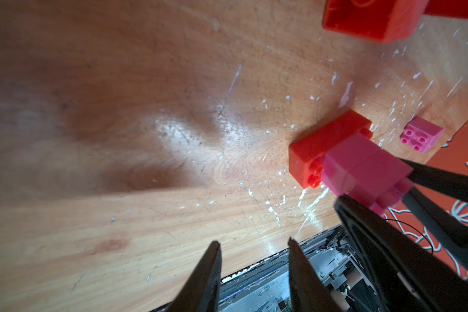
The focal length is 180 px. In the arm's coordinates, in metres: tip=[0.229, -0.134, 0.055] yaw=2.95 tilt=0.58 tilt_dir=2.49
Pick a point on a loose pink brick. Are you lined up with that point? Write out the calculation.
Loose pink brick: at (420, 134)
Where the gripper would land: (222, 193)
Gap right in the image ≈ 0.258 m
Gap up in the image ≈ -0.037 m (as if seen from straight overhead; perspective puts the point's pixel above the landing spot)
Image right, in the arm's axes = (cos(yaw), sin(yaw)) = (cos(2.95), sin(2.95)) = (-0.982, 0.190)
Image up, in the arm's axes = (-sin(yaw), cos(yaw)) = (-0.190, -0.982)
Move = gap right × image right + gap up × image up = 0.258 × (-0.982, 0.190) + (-0.037) × (-0.190, -0.982) = (-0.246, 0.085) m
Target = tip + move = (0.229, -0.134) + (-0.246, 0.085) = (-0.017, -0.049) m
Distance to move = √((-0.246)² + 0.085²) = 0.260 m
Lined up (within 0.02 m)? 0.260 ≥ 0.02, so no
